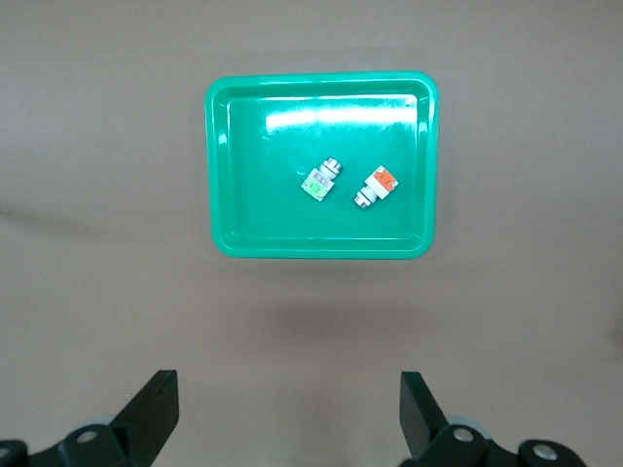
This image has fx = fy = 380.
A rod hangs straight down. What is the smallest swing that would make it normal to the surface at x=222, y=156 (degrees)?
61 degrees
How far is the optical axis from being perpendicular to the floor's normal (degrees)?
79 degrees
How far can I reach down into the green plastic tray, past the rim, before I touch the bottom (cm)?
2.8 cm
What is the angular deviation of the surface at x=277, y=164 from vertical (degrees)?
90 degrees
